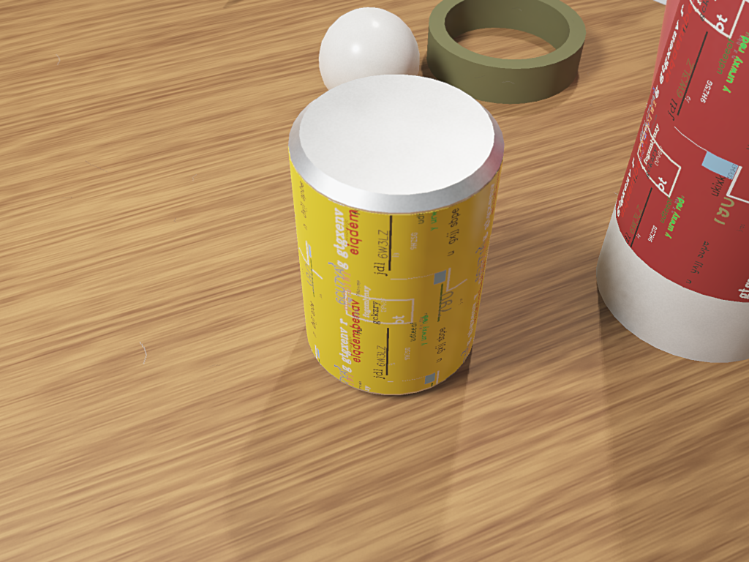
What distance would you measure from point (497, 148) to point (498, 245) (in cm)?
12.6

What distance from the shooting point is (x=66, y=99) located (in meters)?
0.46

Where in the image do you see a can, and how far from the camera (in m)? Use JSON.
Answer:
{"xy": [393, 227], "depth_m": 0.247}

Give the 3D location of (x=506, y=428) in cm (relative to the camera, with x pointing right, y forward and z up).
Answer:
(5.3, 31.3, -5.9)

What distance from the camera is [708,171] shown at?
27.3 centimetres

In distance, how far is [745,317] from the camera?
0.31 metres

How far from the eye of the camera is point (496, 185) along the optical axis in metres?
0.26

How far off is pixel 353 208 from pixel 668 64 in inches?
5.04

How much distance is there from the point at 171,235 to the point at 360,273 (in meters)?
0.15

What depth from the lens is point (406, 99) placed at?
10.87 inches

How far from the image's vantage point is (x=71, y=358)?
13.21 inches

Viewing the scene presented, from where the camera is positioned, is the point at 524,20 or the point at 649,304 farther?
the point at 524,20

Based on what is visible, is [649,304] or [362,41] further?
[362,41]

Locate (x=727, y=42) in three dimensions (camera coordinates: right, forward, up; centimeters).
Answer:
(11.1, 24.5, 7.5)

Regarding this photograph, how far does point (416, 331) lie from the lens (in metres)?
0.29

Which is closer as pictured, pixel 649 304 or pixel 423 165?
pixel 423 165

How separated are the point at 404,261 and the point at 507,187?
0.552ft

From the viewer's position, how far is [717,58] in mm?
250
